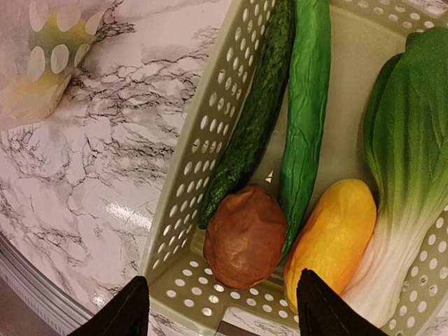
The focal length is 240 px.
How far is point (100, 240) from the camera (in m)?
0.257
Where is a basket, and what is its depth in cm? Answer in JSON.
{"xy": [371, 28], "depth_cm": 16.5}
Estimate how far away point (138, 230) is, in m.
0.240
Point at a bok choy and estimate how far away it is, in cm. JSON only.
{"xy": [407, 113], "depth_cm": 12.4}
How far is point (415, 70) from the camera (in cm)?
11.7
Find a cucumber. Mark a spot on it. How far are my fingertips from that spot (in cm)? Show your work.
Where the fingertips would meet: at (220, 288), depth: about 9.4 cm
Cucumber: at (248, 143), depth: about 17.8 cm
Ahead = object depth - fingertip depth = 17.8 - 9.4 = 8.4 cm
Right of the fingertips: about 2.1 cm
Down from the fingertips: about -6.8 cm
Total distance = sqrt(ahead^2 + right^2 + down^2) = sqrt(8.4^2 + 2.1^2 + (-6.8)^2) = 11.0 cm
